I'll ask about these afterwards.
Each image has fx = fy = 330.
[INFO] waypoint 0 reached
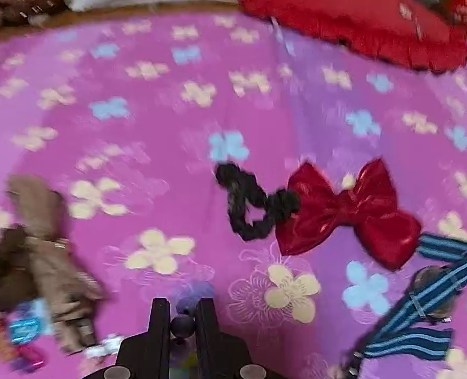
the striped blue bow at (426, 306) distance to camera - 18 cm
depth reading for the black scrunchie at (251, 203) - 22 cm
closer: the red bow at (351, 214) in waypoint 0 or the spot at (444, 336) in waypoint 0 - the spot at (444, 336) in waypoint 0
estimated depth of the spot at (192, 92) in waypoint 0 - 33 cm
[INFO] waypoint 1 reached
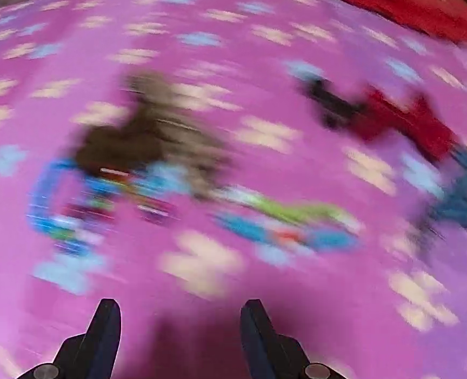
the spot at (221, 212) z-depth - 22 cm
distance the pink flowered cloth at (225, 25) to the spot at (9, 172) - 31 cm
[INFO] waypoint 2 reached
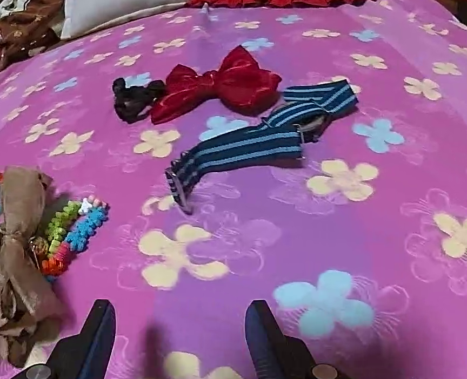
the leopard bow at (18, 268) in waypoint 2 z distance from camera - 14 cm
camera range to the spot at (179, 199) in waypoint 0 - 24 cm
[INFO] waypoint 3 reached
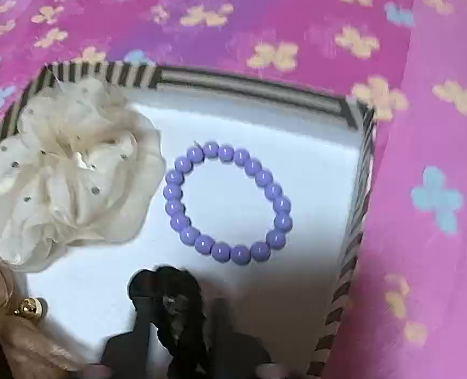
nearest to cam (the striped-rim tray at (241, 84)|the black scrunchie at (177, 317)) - the black scrunchie
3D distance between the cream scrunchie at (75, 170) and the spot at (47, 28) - 27 cm
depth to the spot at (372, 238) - 16 cm
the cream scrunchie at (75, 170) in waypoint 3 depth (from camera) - 15 cm
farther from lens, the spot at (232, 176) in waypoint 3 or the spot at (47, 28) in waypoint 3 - the spot at (47, 28) in waypoint 3
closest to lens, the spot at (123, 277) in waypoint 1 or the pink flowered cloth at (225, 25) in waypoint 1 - the spot at (123, 277) in waypoint 1
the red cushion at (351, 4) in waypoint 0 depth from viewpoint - 44 cm
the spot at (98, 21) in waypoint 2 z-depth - 74 cm
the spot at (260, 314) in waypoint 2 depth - 10 cm
